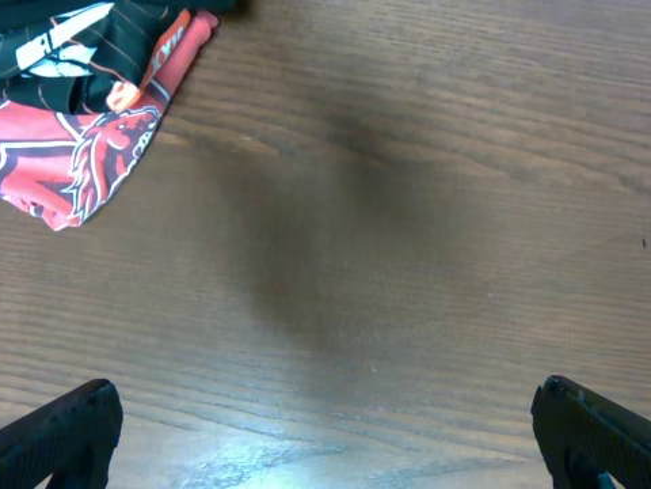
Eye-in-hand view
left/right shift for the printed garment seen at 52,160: left by 170 mm
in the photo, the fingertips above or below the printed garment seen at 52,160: below
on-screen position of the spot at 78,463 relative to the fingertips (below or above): below
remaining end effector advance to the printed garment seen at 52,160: 193 mm
